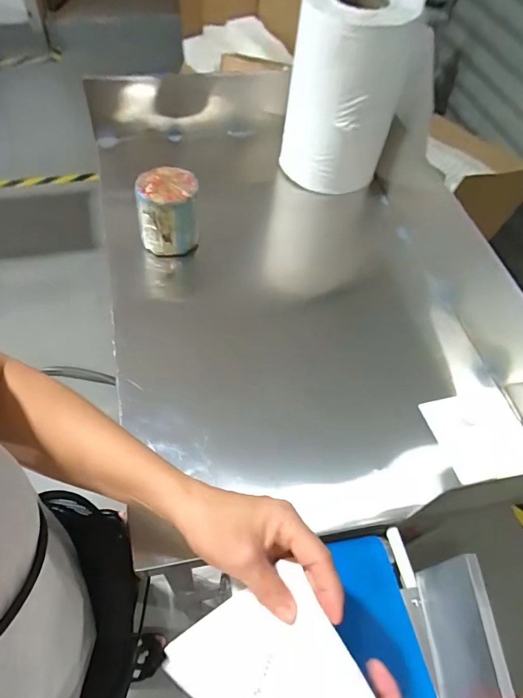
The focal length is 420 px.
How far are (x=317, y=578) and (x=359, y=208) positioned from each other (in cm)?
71.8

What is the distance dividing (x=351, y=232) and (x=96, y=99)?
0.530 m

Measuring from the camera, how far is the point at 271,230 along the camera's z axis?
2.925 ft

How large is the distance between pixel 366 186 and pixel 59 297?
124.4cm

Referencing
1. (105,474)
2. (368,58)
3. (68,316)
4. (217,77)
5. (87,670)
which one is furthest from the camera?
(68,316)

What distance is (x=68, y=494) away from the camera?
423 millimetres

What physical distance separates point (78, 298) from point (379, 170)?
1.192 meters

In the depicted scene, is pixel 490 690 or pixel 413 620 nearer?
pixel 490 690

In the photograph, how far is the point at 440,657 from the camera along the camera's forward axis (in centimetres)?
36.9

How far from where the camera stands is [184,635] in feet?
0.935

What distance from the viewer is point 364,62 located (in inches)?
27.07

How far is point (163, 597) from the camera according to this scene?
109.2cm

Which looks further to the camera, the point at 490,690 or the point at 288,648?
the point at 490,690

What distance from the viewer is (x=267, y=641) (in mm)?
266

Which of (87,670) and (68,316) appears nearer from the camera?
(87,670)

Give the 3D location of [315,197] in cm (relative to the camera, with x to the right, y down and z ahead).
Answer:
(9.2, -26.0, 85.2)

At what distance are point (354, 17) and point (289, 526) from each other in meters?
0.672

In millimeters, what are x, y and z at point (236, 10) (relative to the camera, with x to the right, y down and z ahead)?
(-133, -1463, 2245)

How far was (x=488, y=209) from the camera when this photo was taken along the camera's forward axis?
1432 mm

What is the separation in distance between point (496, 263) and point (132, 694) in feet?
4.077

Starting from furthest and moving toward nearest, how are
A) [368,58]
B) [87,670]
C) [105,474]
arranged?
[368,58] → [87,670] → [105,474]

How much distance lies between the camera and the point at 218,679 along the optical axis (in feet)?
0.866

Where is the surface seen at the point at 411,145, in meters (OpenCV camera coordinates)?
(0.247, -0.326, 0.822)
